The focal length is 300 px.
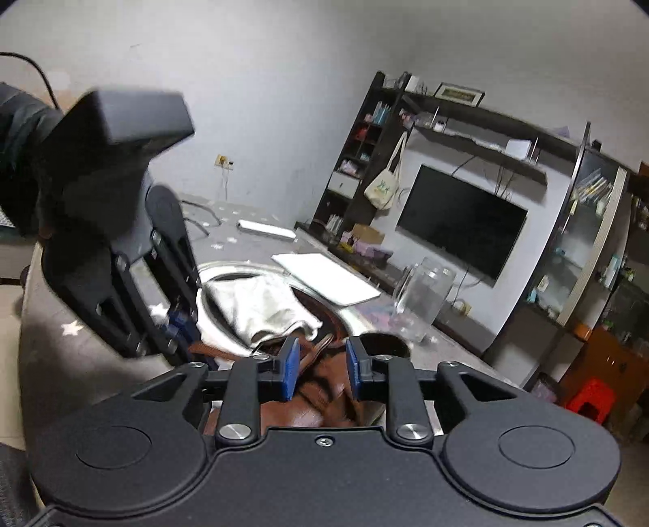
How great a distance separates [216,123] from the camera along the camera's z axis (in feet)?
6.272

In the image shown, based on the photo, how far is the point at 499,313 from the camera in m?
2.156

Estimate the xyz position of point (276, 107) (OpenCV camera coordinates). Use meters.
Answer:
(-0.383, -1.290, 2.139)

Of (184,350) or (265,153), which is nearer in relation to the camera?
(184,350)

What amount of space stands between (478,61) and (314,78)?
5.031 ft

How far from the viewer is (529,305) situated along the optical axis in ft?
5.540

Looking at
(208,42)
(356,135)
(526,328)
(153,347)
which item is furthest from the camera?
(356,135)

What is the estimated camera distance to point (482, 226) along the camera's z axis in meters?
2.246

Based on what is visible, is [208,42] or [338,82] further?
[338,82]

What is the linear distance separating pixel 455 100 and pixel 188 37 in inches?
83.40

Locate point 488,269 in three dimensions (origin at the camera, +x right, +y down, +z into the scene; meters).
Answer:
(1.346, 0.005, 2.226)

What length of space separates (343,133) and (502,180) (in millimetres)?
1541

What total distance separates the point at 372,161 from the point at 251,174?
111.0 centimetres

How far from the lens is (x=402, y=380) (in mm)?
83

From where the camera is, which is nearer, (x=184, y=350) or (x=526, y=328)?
(x=184, y=350)

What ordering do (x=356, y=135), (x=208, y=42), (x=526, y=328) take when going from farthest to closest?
(x=356, y=135)
(x=526, y=328)
(x=208, y=42)

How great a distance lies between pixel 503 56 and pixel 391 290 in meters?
2.386

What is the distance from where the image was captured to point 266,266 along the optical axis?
59.9cm

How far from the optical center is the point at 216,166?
210.3 centimetres

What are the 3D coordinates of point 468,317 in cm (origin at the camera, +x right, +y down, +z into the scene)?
(119.5, 40.0, 228.8)

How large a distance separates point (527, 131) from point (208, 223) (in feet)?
7.669

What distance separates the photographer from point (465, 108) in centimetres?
207.5

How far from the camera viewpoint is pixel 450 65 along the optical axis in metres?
2.216
